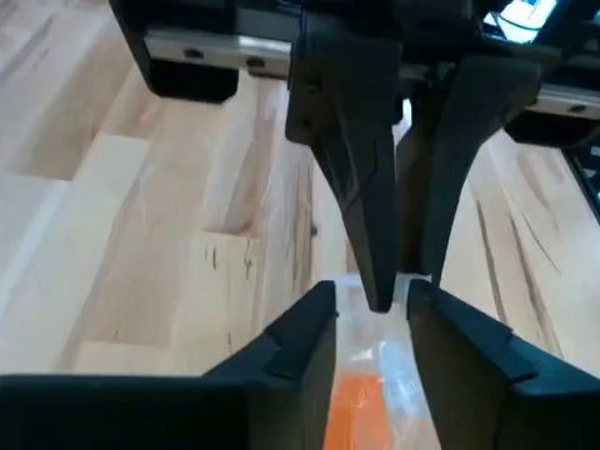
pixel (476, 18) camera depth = 12.7 centimetres
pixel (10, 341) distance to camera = 21.6 centimetres
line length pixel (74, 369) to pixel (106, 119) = 19.7 centimetres
